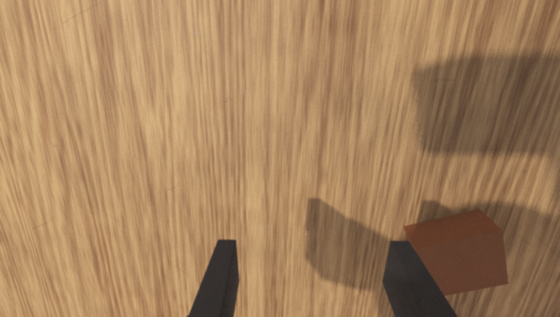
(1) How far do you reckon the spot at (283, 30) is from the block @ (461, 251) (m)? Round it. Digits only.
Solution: 0.13
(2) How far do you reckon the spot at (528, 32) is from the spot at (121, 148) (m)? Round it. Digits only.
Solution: 0.20
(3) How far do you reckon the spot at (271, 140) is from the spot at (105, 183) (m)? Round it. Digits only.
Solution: 0.10
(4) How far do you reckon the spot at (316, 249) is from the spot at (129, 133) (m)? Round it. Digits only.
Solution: 0.12
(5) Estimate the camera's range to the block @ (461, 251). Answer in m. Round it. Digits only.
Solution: 0.14
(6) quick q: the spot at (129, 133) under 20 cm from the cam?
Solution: Yes
